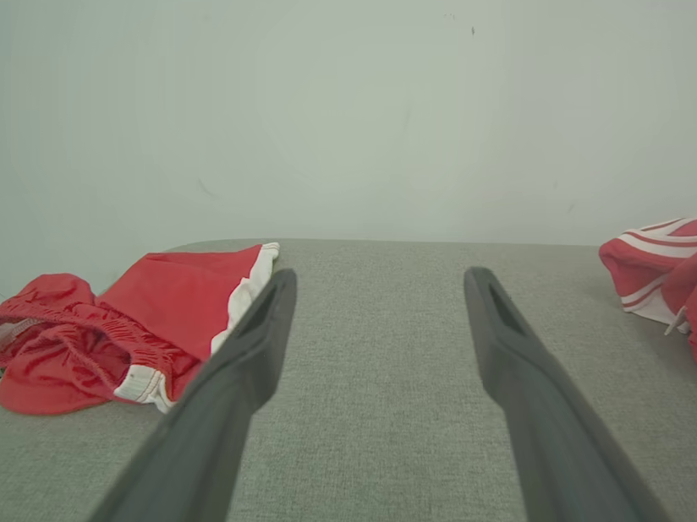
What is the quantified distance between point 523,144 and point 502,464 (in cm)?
49.8

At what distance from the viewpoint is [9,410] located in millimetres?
286

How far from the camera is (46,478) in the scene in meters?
0.234

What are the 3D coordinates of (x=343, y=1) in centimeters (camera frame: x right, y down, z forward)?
(-0.6, -34.6, 54.2)

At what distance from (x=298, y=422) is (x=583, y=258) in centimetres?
35.9

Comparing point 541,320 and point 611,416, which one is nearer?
point 611,416

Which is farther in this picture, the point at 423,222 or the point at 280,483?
the point at 423,222

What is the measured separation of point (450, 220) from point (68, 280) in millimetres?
499

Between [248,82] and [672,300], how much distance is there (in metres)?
0.569

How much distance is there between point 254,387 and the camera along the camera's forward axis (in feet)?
0.277

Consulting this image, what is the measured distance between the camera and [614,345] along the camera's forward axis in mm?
291

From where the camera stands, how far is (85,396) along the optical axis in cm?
27.7

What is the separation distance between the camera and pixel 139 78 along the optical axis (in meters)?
0.602

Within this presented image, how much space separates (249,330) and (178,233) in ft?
2.160

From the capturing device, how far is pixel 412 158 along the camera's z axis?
2.003 feet

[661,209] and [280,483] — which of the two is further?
[661,209]

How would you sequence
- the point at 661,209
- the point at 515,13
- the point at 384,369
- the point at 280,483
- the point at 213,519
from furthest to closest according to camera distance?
1. the point at 661,209
2. the point at 515,13
3. the point at 384,369
4. the point at 280,483
5. the point at 213,519

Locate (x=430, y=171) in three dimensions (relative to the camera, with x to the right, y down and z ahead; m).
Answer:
(0.125, -0.137, 0.615)

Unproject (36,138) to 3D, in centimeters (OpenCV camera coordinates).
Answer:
(-48.3, -19.0, 65.0)

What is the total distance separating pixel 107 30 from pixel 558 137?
0.659m

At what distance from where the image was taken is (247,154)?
0.631 metres

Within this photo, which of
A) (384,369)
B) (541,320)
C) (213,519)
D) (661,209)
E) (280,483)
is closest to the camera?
(213,519)

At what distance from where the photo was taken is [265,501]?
0.212 metres
